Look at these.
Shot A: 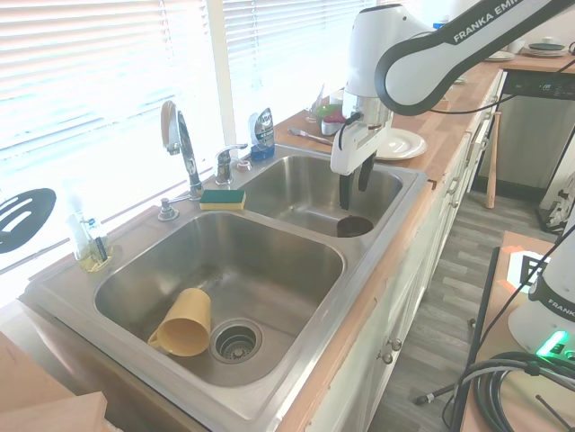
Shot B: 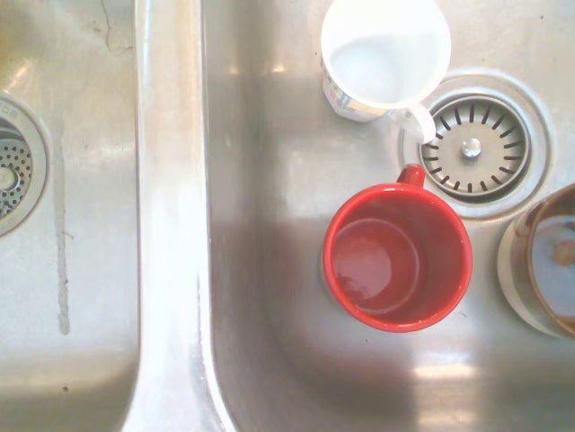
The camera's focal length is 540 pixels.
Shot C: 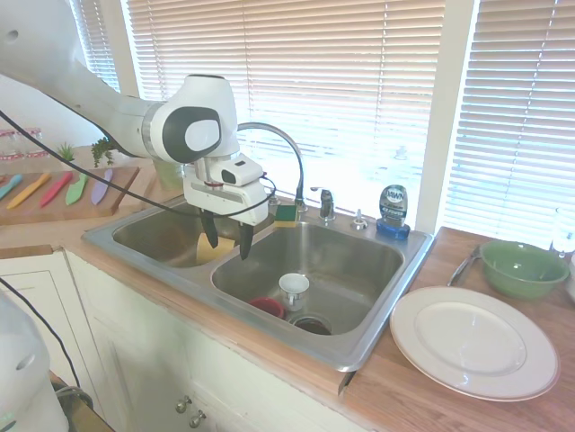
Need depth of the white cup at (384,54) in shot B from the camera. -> 403 mm
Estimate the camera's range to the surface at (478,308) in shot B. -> 412 mm
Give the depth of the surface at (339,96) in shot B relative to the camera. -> 355 mm
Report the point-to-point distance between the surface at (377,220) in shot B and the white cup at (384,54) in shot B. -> 123 mm
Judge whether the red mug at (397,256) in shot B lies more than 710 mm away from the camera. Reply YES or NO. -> NO
